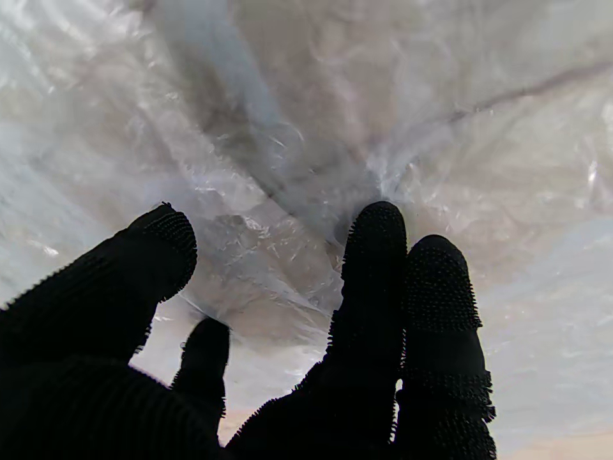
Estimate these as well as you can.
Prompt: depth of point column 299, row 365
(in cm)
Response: Looks like 20.3 centimetres.

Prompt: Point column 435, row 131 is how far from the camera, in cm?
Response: Close to 10.2 centimetres.

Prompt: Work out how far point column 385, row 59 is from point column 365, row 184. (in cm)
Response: Somewhere around 3.7 centimetres.

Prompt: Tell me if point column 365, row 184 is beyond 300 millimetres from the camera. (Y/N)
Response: N

